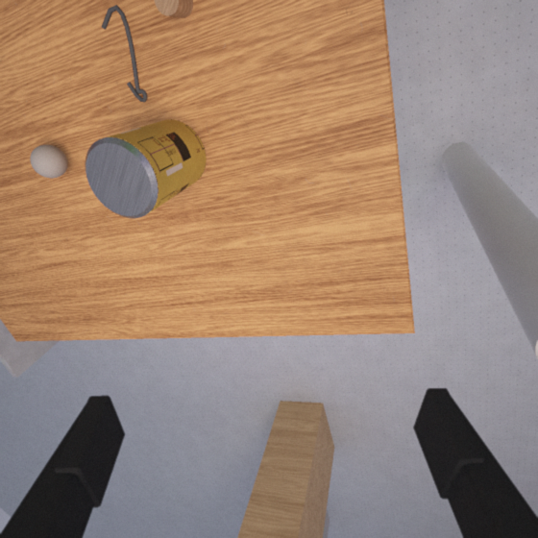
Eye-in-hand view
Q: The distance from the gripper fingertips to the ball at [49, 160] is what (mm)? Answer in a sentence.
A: The Euclidean distance from the gripper fingertips to the ball at [49, 160] is 443 mm.
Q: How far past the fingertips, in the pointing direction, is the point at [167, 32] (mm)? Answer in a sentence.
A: The forward distance from the fingertips along the tool axis to the point at [167, 32] is 351 mm.
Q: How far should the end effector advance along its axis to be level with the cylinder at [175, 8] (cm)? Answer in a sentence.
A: The approach-axis offset between the TCP and the cylinder at [175, 8] is 31.7 cm.
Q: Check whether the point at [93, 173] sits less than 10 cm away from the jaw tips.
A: No.
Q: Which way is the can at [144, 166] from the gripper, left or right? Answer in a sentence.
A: The can at [144, 166] is positioned to the gripper's left.
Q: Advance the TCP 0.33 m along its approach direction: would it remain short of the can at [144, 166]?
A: No.
